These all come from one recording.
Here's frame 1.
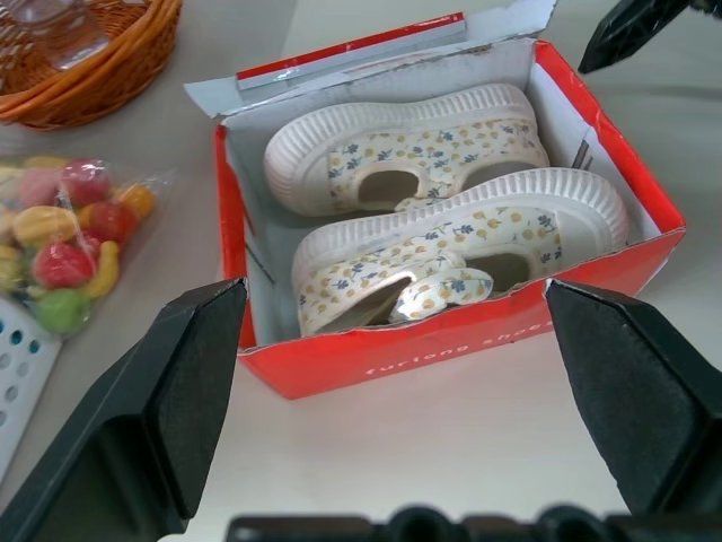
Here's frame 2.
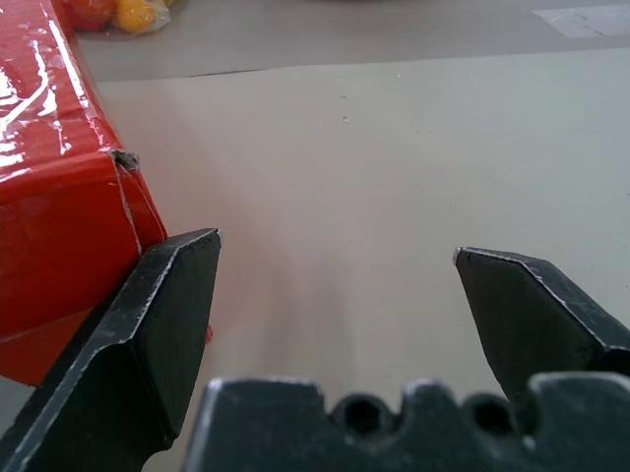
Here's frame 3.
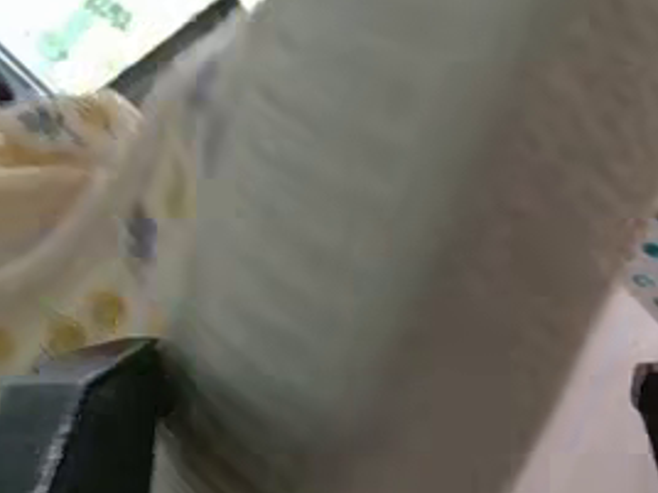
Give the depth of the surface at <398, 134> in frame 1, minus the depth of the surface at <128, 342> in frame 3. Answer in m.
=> 0.140
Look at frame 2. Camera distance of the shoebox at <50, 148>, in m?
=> 0.070
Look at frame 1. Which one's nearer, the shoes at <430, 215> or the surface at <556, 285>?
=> surface at <556, 285>
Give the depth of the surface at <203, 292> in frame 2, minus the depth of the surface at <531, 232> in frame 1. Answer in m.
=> -0.106
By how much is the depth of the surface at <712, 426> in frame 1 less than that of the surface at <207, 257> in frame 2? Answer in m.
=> 0.031
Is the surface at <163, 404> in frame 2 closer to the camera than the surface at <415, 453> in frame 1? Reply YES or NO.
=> YES
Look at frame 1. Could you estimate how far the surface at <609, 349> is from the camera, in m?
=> 0.078
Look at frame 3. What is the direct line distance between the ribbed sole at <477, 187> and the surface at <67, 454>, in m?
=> 0.041
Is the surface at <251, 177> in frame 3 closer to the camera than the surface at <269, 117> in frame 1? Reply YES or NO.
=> YES
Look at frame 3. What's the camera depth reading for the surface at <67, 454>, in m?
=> 0.070
